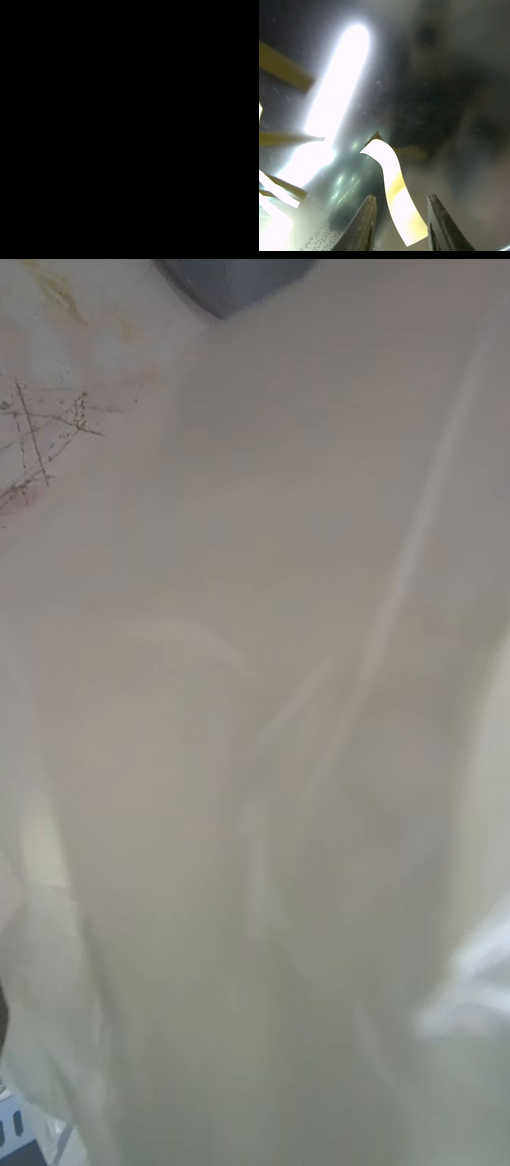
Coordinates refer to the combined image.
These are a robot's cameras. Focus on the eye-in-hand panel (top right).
the sticky note seen at (383, 153) distance from viewpoint: 108 millimetres.
the spot at pixel (347, 47) distance to camera: 81 millimetres.
depth margin the spot at pixel (486, 146) over the spot at pixel (466, 46): 22 millimetres.
distance from the spot at pixel (486, 146) to the sticky note seen at (383, 153): 71 millimetres.
